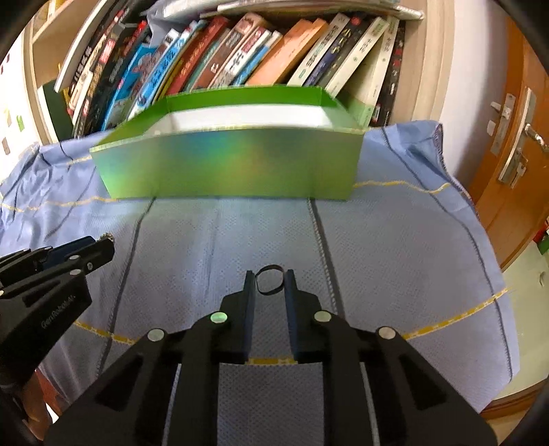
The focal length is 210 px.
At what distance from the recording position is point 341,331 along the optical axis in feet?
0.226

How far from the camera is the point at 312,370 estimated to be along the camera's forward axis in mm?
100

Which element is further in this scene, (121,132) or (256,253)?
(121,132)

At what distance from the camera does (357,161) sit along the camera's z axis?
0.165 m

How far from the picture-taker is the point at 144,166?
0.572 feet

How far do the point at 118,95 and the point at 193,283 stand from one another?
0.381m

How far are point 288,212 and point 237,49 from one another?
274mm

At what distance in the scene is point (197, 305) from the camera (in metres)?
0.130

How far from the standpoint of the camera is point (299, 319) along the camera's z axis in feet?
0.260

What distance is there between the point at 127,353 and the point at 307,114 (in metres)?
0.369

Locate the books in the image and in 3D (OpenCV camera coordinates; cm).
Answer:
[240, 61], at (-4.8, -25.4, 25.8)

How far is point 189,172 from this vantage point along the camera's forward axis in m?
0.180

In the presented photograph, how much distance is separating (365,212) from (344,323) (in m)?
0.138

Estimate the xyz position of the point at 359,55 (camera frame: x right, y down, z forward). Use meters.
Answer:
(0.134, -0.257, 0.225)

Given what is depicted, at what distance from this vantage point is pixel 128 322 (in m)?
0.116

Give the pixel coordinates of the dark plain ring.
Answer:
(270, 279)

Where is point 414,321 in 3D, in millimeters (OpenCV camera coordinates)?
(100, 68, 110)

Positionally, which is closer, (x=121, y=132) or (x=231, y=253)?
(x=231, y=253)
